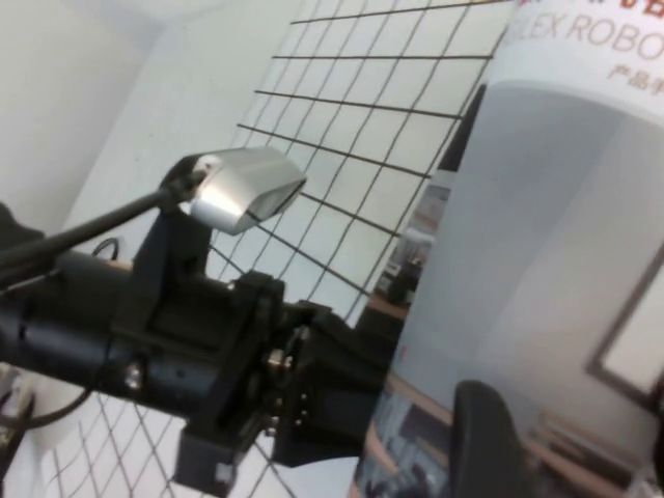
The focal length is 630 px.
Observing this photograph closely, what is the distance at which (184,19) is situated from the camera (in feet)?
3.43

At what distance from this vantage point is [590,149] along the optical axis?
0.12 m

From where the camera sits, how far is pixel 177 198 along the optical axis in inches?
9.34

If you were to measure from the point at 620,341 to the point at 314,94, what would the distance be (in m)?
0.47

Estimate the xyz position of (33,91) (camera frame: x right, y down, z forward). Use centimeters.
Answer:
(-55.7, -32.2, 119.4)

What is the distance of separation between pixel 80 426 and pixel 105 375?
468mm

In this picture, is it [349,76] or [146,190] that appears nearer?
[349,76]

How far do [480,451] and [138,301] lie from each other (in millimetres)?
189

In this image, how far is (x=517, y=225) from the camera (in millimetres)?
124

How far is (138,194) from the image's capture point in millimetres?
859

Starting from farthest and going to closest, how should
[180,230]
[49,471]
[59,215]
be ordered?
[59,215] > [49,471] > [180,230]

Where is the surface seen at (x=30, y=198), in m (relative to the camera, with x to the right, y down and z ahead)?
(-0.604, -0.129, 1.281)

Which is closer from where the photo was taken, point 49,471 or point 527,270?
point 527,270

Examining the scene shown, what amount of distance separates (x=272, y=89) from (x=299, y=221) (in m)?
0.21

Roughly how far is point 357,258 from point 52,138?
3.400 ft

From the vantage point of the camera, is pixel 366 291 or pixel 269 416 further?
pixel 366 291

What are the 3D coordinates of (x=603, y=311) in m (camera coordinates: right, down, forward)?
(0.049, 0.009, 0.114)

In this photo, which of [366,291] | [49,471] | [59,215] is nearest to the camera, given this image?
[366,291]

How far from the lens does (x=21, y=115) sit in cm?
120.4

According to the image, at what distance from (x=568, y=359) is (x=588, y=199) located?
0.097ft

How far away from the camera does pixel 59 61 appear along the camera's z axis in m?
1.19

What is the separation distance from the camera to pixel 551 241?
11.8cm

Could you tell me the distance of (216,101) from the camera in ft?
2.46
